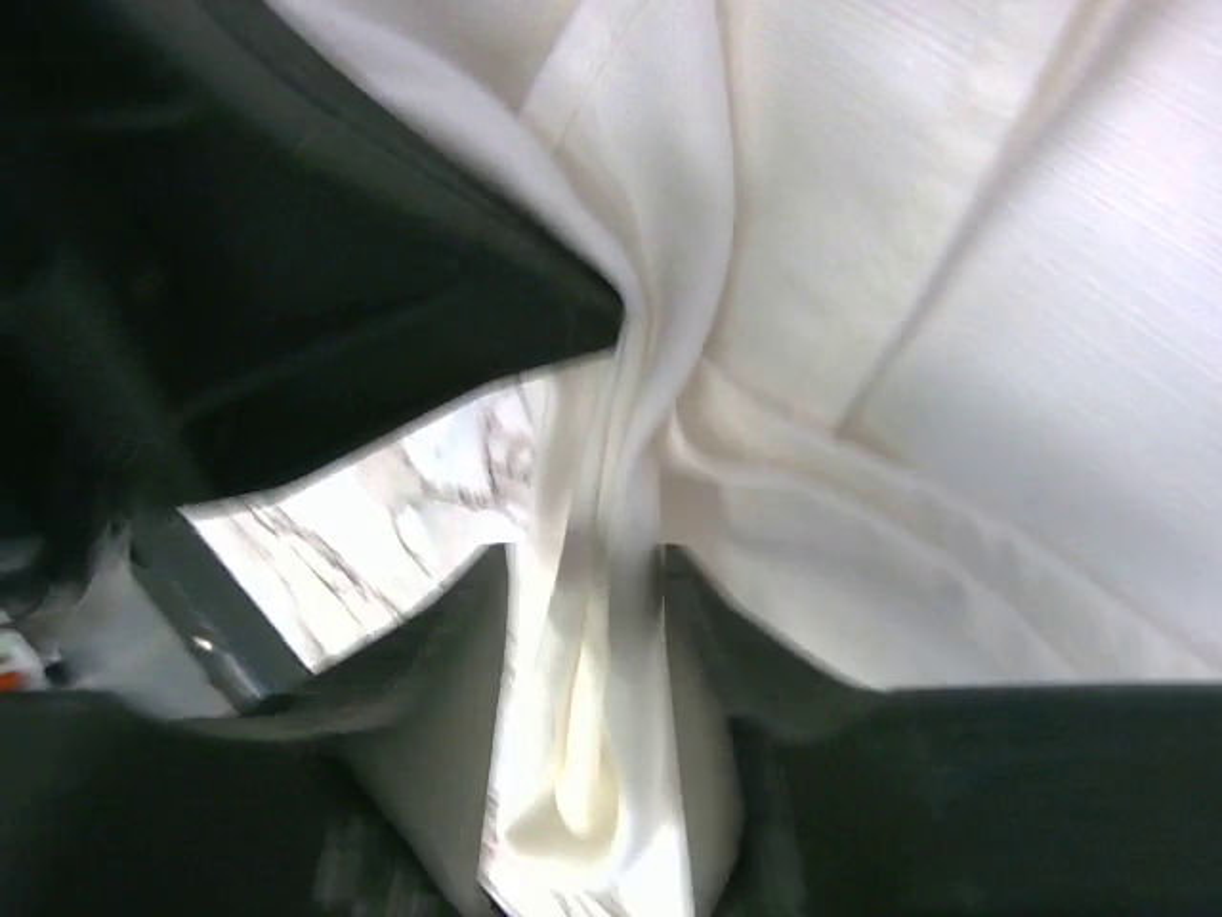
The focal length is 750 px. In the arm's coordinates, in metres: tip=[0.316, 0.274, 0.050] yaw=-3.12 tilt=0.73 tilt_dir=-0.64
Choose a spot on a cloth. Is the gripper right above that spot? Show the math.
Cloth: pixel (905, 237)
Spot straight below the gripper: (597, 553)
Error right in the image ≈ 0.045 m
Error up in the image ≈ 0.063 m
Image right, in the arm's axes = (cos(yaw), sin(yaw)) = (cos(-3.12), sin(-3.12)) = (-1.000, -0.022)
Image up, in the arm's axes = (-sin(yaw), cos(yaw)) = (0.022, -1.000)
Move = error right × image right + error up × image up = 0.045 × (-1.000, -0.022) + 0.063 × (0.022, -1.000) = (-0.044, -0.064) m
New position = tip + move = (0.316, 0.274) + (-0.044, -0.064) = (0.272, 0.210) m
Length of the move = √((-0.044)² + (-0.064)²) = 0.078 m
Lined up (within 0.02 m)? 0.078 ≥ 0.02, so no
